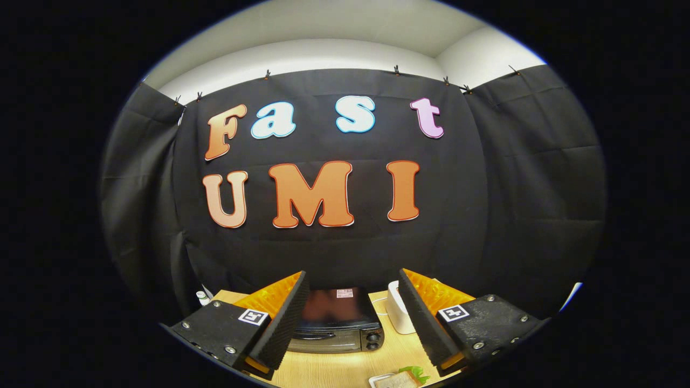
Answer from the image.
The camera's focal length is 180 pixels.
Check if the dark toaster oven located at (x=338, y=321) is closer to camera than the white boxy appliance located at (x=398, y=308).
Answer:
yes
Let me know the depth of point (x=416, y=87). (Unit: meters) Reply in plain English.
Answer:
In camera coordinates, point (x=416, y=87) has a depth of 0.767 m.
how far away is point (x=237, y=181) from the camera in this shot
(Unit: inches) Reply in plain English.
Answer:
In camera coordinates, point (x=237, y=181) has a depth of 27.3 in.
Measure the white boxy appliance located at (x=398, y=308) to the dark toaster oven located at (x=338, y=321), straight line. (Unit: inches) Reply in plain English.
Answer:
The white boxy appliance located at (x=398, y=308) and the dark toaster oven located at (x=338, y=321) sit about 7.3 in from each other.
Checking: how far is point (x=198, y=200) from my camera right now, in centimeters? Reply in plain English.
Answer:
Point (x=198, y=200) appears at a camera distance of 68.0 cm.
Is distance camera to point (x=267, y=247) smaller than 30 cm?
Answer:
no
